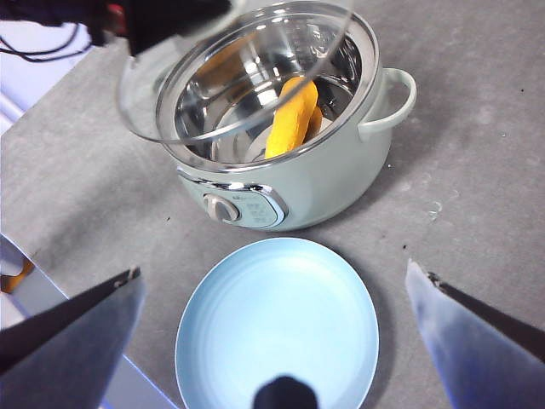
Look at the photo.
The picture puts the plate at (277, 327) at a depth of 38.4 cm.
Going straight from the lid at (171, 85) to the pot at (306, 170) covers 20.3 cm.
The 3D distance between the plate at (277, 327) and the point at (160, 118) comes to 25.1 cm.
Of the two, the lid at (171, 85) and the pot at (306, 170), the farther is the lid.
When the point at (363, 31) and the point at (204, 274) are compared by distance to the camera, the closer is the point at (363, 31).
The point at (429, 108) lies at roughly 47.0 cm from the camera.
